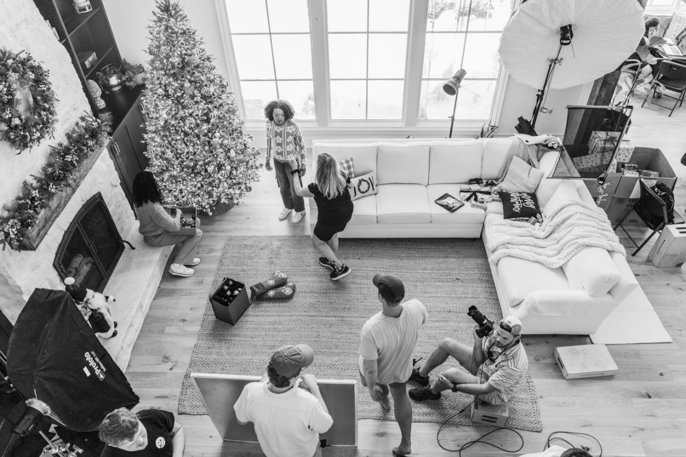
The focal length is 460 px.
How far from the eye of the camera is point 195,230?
4.47 m

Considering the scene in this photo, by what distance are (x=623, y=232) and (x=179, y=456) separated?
184 inches

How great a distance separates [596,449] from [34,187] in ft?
14.2

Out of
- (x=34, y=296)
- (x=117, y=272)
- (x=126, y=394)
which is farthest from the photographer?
(x=117, y=272)

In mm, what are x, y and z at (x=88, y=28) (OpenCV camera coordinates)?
(-2732, -2143, 4980)

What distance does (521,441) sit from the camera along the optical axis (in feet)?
10.6

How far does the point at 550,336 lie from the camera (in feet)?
12.9

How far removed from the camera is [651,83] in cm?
688

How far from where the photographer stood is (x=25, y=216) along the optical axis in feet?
10.3

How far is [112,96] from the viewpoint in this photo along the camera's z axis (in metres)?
5.24

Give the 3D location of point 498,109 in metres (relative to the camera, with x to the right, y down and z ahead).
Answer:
(1.97, -1.51, 5.87)

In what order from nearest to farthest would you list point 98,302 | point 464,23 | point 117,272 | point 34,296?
point 34,296, point 98,302, point 117,272, point 464,23

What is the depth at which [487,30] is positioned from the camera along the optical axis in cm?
542

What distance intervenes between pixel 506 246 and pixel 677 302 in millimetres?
1617

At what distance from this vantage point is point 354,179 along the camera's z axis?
4.75 meters

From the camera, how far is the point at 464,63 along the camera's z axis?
18.6 ft

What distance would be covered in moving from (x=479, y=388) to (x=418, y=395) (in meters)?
0.54

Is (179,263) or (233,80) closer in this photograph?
(179,263)

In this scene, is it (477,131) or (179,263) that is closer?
(179,263)

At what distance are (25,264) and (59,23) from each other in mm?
2291

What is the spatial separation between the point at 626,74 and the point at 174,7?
639 centimetres

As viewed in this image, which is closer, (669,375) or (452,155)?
(669,375)

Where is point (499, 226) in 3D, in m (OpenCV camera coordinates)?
(1.48, -0.02, 4.41)
